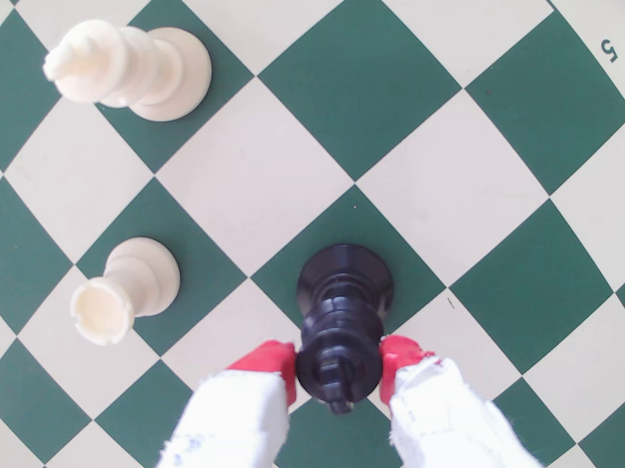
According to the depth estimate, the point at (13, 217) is 0.153 meters from the camera.
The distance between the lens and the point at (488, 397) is 0.156 meters.
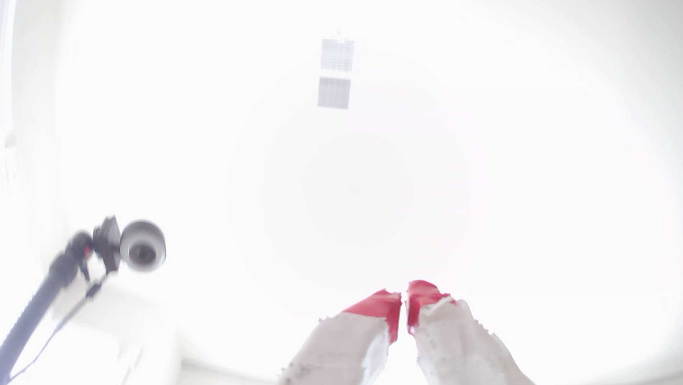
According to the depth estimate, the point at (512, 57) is 0.598 meters from the camera.
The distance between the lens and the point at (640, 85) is 0.576 meters.
